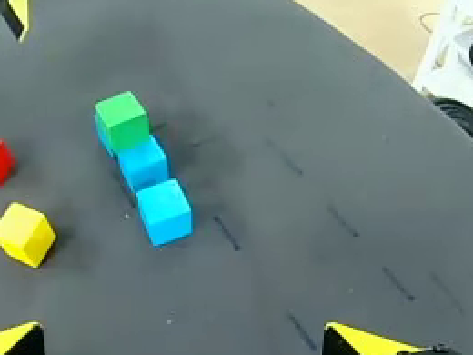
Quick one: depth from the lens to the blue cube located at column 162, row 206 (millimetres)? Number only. 255
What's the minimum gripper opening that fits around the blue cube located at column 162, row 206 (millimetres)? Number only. 32
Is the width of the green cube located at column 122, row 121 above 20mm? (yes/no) Yes
